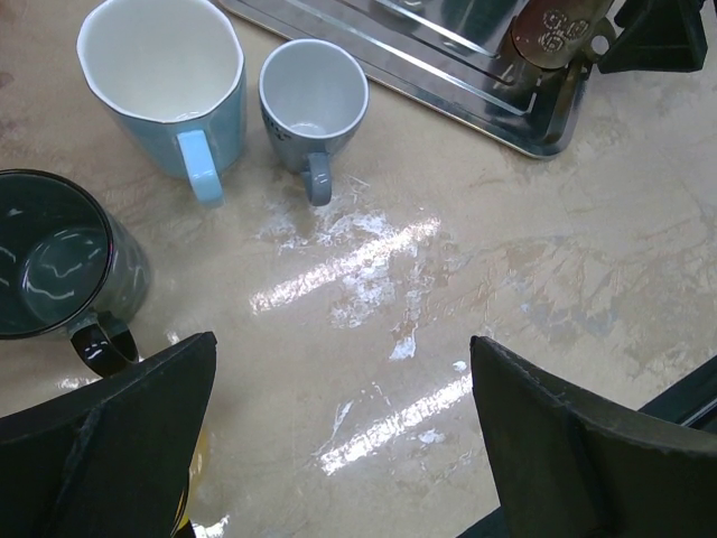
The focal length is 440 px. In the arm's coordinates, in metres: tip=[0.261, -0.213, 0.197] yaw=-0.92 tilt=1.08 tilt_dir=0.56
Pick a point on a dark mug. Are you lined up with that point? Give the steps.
Dark mug: pixel (73, 268)
Going straight down, the gripper lands at: (310, 361)
Offset right in the image ≈ -0.164 m
Offset up in the image ≈ 0.062 m
Image right, in the arm's axes = (cos(yaw), sin(yaw)) = (cos(-0.92), sin(-0.92)) = (0.606, -0.796)
Image up, in the arm's axes = (-sin(yaw), cos(yaw)) = (0.796, 0.606)
Move = offset right · image right + offset up · image up = -0.164 · (0.606, -0.796) + 0.062 · (0.796, 0.606) = (-0.050, 0.168) m
New position = tip + move = (0.261, -0.213) + (-0.050, 0.168) = (0.211, -0.045) m
Length of the move = √((-0.050)² + 0.168²) = 0.175 m
Lined up (within 0.02 m)? 0.175 ≥ 0.02, so no
